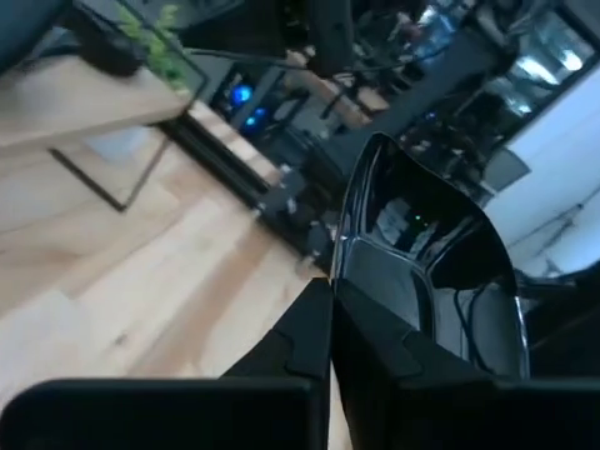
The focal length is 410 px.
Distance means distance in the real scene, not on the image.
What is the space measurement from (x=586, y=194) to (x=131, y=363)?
416.1 cm

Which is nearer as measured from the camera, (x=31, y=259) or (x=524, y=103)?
(x=31, y=259)

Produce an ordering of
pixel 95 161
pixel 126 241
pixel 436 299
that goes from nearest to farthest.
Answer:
1. pixel 436 299
2. pixel 126 241
3. pixel 95 161

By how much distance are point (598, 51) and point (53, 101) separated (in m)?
4.28

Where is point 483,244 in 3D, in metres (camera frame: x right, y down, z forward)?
(0.071, 0.007, 0.156)

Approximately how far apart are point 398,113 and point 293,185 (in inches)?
8.85

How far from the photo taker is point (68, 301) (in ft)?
1.08

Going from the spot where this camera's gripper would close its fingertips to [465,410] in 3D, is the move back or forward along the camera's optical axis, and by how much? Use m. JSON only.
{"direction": "back", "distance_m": 0.070}

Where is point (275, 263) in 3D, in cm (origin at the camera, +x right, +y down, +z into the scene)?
(-3.4, 5.3, 56.7)

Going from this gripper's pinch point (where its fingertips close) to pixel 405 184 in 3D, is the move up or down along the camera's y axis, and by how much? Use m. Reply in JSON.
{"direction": "up", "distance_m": 0.035}

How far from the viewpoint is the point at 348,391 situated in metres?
0.09

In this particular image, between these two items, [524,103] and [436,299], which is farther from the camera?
[524,103]

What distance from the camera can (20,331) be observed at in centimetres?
29.0

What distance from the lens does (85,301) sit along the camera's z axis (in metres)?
0.34

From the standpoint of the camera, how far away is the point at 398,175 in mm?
148

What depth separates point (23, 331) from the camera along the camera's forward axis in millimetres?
290

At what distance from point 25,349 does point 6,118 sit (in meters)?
0.17

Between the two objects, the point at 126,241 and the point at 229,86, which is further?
the point at 229,86

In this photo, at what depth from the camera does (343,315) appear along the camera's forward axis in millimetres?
86

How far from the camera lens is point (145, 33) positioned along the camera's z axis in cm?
41.0

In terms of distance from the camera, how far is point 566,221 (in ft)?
11.96

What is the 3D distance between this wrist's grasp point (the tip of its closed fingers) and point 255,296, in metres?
0.39

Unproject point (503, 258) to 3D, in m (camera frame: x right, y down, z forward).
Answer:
(0.079, 0.013, 0.158)

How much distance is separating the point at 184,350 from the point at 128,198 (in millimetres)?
197

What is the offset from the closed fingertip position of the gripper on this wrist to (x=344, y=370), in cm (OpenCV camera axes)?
(0.1, 1.1, -2.2)

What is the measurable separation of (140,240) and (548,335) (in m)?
0.57

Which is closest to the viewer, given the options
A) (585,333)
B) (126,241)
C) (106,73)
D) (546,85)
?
(106,73)
